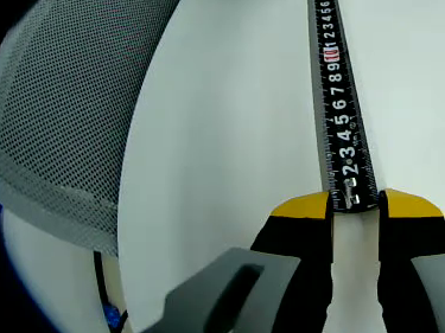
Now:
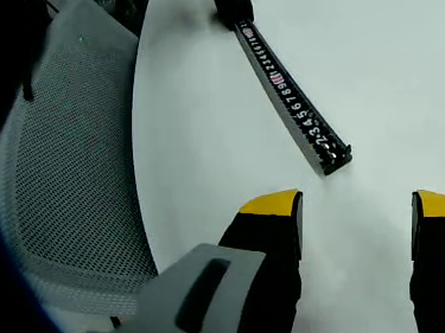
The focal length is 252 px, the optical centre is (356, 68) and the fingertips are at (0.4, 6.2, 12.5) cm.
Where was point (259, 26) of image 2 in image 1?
out of view
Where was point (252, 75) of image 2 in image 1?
[305, 31]
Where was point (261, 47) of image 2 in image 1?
[329, 4]
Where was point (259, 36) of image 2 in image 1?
out of view
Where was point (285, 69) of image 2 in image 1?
[346, 45]
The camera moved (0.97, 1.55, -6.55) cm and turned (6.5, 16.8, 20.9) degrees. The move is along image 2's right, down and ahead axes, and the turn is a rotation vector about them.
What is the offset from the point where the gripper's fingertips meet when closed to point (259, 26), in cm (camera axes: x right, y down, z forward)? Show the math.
In image 1: out of view, so can't triangulate
Estimated depth ≈ 30.1 cm
Right of the camera ≈ -12.4 cm
Down from the camera ≈ -5.4 cm
From the fingertips = (right, down, depth) - fingertips = (-12.4, -5.4, 30.1) - (0.4, 6.2, 12.5) = (-12.8, -11.6, 17.6) cm
Between the fingers? no
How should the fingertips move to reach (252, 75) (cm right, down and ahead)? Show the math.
In image 1: (305, 31)
Lens distortion: too large to triangulate
Estimated depth ≈ 24.5 cm
Right of the camera ≈ -10.8 cm
Down from the camera ≈ 0.7 cm
From the fingertips = (right, down, depth) - fingertips = (-10.8, 0.7, 24.5) - (0.4, 6.2, 12.5) = (-11.2, -5.5, 12.0) cm
Between the fingers? no
